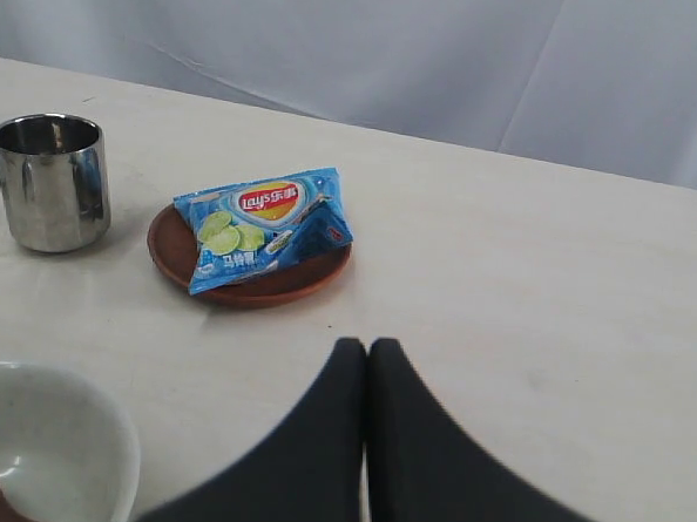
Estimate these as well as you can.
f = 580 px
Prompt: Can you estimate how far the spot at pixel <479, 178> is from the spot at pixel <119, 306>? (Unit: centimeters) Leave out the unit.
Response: 38.9

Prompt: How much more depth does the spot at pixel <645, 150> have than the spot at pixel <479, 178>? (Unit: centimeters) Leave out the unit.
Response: 23.6

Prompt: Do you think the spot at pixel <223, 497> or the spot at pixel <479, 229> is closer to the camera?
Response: spot at pixel <223, 497>

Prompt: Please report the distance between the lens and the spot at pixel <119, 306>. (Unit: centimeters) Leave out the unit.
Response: 38.2

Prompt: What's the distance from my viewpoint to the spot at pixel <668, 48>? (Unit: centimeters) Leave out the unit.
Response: 76.9

